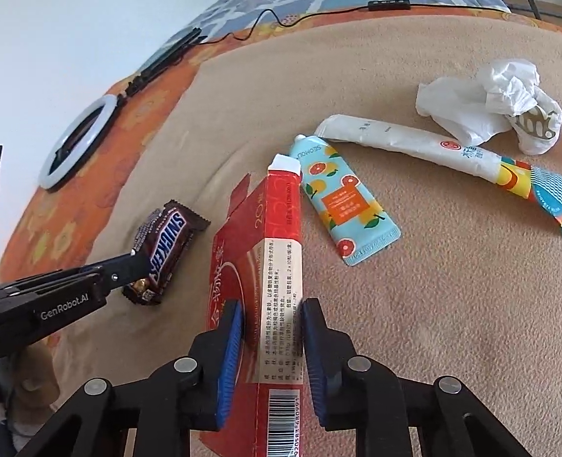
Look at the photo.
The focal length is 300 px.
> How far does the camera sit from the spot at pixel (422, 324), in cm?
Maybe 13.5 cm.
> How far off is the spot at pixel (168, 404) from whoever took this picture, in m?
That's 0.060 m.
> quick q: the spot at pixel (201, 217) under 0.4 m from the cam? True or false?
true
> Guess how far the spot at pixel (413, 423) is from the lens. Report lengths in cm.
That's 6.3 cm.
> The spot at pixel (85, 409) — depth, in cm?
5.3 cm or so.
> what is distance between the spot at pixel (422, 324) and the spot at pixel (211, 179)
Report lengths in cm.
Best guess: 19.8 cm.
